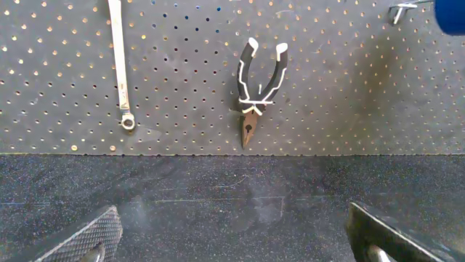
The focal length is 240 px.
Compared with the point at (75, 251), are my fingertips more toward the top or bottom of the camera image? Top
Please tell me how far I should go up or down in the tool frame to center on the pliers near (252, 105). Down by 1.4 inches
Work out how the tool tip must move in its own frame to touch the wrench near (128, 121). Left by 6.1 inches, down by 2.4 inches, forward by 8.8 inches
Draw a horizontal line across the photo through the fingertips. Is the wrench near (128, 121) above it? Yes
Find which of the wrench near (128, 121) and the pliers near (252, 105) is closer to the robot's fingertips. The pliers
